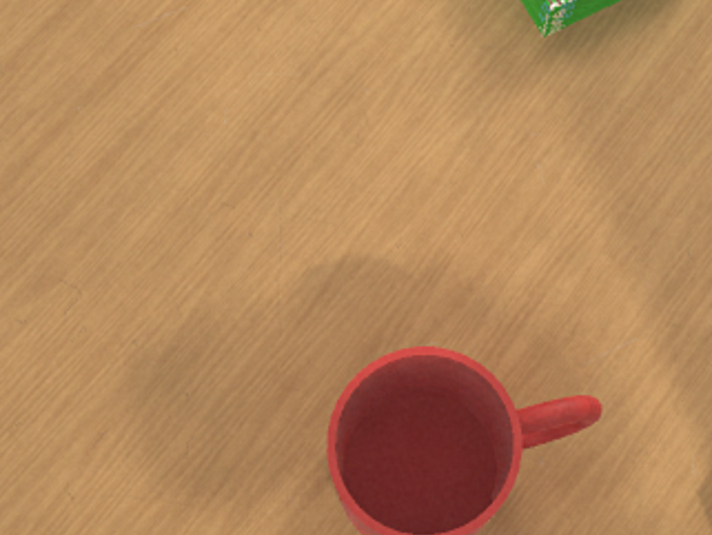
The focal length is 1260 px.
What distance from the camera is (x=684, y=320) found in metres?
0.536

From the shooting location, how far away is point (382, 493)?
51.6 cm

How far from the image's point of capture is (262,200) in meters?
0.555

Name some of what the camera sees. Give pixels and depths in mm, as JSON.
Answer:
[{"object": "mug", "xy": [435, 447], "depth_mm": 520}]

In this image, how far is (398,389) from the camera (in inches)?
20.22

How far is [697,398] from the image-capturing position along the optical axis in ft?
1.727

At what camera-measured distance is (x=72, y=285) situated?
1.795 ft

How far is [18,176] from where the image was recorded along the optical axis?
561 mm

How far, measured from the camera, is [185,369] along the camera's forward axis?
1.759 feet
